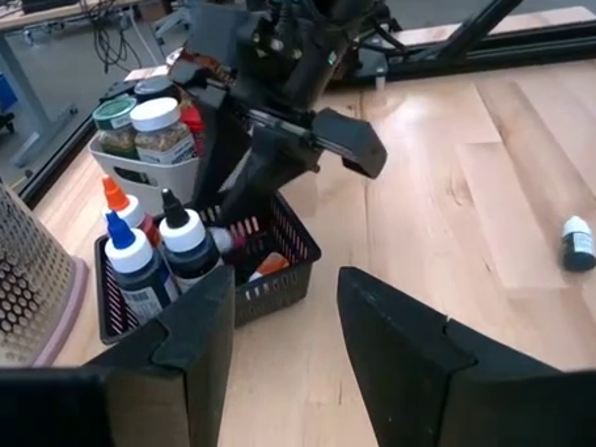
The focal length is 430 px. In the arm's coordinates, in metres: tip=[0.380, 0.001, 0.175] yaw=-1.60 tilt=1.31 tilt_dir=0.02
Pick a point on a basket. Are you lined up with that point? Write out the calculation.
Basket: pixel (274, 231)
Spot straight below the gripper: below the image
Offset right in the image: about -0.016 m
Offset up in the image: about 0.214 m
Image right, in the arm's axes = (cos(yaw), sin(yaw)) = (cos(-1.60), sin(-1.60)) = (-0.029, -1.000)
Image up, in the arm's axes = (-sin(yaw), cos(yaw)) = (1.000, -0.029)
Move = offset right * image right + offset up * image up = -0.016 * (-0.029, -1.000) + 0.214 * (1.000, -0.029) = (0.214, 0.010) m
New position = tip + move = (0.380, 0.001) + (0.214, 0.010) = (0.594, 0.011) m
Length of the move = sqrt(0.214^2 + 0.010^2) = 0.214 m
Lined up (within 0.02 m)? 0.214 >= 0.02, so no
